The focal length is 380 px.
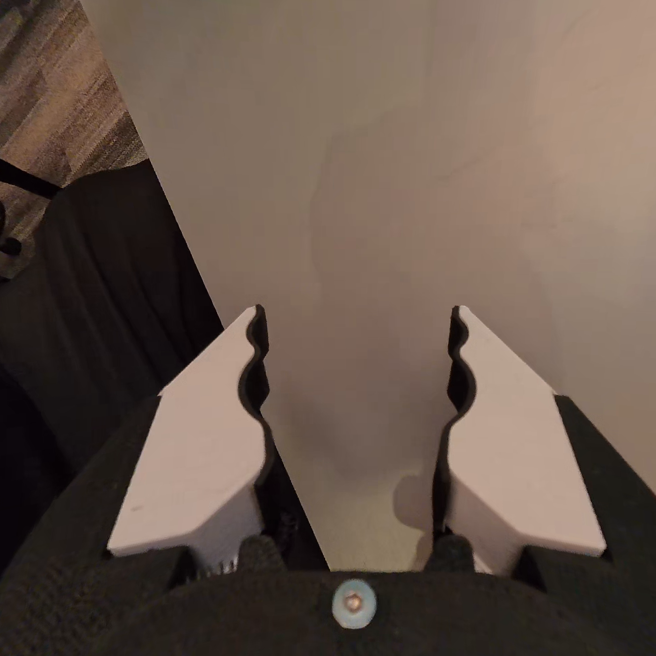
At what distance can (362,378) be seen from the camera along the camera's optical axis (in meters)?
0.18

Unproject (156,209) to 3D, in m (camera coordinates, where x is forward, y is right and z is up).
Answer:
(0.292, -0.122, 0.085)

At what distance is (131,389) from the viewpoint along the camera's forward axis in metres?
0.26

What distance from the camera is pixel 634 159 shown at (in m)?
0.14

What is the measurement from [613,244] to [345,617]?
6.30 inches

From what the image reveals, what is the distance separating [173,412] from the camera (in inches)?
3.39

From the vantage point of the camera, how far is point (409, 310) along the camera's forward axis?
0.18 metres

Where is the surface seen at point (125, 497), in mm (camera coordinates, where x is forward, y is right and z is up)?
(68, -35, -30)

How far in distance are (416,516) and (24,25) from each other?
8.978ft

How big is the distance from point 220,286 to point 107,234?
129 millimetres

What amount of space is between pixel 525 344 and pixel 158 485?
0.14 metres

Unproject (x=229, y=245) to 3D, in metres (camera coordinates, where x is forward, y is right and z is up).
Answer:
(0.235, -0.057, 0.049)

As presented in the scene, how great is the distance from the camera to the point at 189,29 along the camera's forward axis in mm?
281

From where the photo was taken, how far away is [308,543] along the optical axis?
19.1 cm

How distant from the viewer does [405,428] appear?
168mm

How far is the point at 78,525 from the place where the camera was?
0.212 feet

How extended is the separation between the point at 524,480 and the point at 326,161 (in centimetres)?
19.0

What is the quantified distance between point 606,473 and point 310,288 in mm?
158
